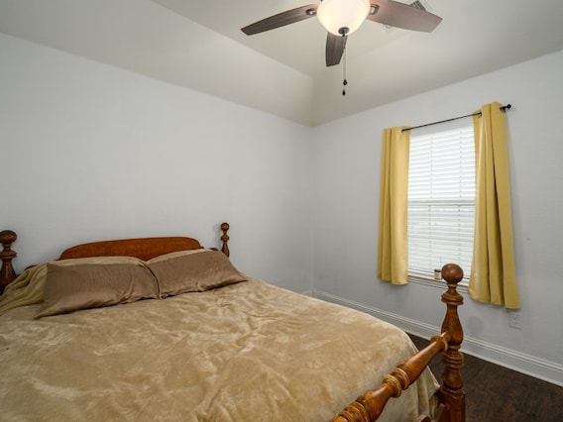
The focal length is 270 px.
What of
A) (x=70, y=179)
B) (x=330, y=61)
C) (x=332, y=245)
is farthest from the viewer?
(x=332, y=245)

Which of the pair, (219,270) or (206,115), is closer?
(219,270)

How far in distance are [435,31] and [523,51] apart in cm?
68

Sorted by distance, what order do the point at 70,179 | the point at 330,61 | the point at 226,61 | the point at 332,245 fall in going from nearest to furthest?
the point at 330,61
the point at 70,179
the point at 226,61
the point at 332,245

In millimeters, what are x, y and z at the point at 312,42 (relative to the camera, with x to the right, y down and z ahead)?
(293, -1545, 2431)

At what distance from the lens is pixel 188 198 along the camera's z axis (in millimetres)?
2790

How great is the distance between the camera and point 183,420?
761mm

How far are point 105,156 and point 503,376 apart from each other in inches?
145

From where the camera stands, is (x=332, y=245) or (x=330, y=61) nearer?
(x=330, y=61)

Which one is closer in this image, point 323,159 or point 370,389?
point 370,389

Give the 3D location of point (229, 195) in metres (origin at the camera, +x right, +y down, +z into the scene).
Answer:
(-0.58, -0.17, 3.07)

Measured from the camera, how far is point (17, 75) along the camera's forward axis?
2.04m

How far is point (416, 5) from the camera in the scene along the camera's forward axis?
6.28ft

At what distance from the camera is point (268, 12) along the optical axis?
206 cm

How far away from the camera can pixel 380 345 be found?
116 centimetres

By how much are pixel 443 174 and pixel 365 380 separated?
7.46 feet

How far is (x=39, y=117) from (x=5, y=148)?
0.31 meters

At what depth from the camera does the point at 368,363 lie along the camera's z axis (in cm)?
106

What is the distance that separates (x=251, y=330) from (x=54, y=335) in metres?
0.94

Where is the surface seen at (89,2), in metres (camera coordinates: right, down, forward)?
(-1.35, -1.47, 1.95)

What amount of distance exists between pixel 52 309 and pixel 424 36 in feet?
10.8

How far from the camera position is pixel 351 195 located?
132 inches

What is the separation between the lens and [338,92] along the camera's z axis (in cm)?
312
